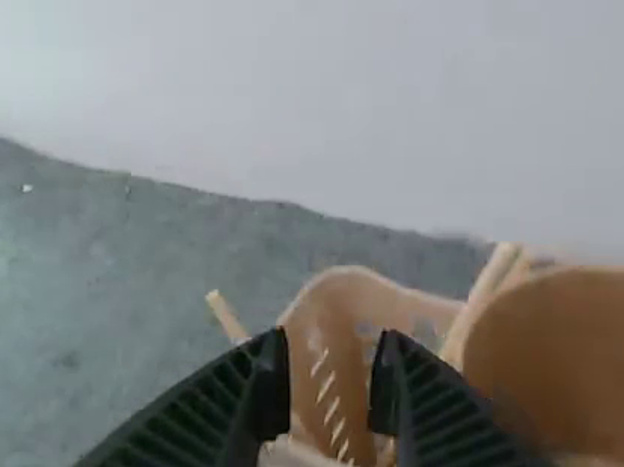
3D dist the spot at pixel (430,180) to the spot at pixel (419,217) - 4.0 cm.
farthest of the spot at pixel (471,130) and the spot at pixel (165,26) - The spot at pixel (165,26).
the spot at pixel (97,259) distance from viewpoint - 54.4 cm.
